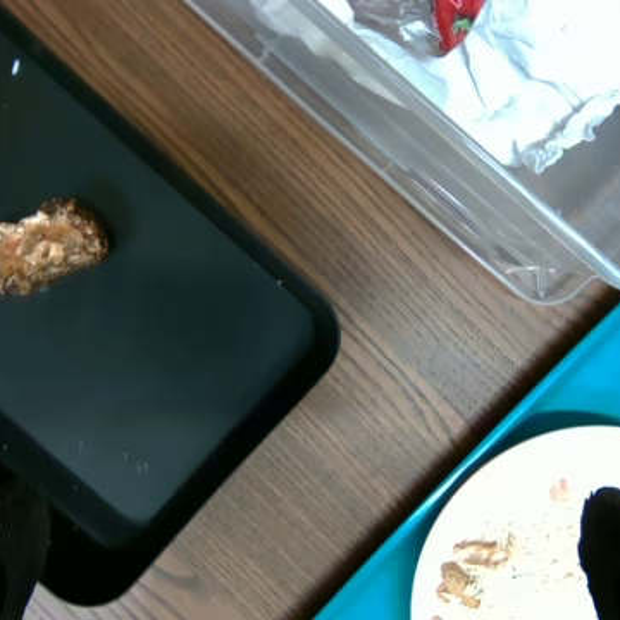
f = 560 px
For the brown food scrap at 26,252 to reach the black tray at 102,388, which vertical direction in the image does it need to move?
Down

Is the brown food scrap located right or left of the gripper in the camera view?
Left

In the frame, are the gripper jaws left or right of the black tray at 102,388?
Right

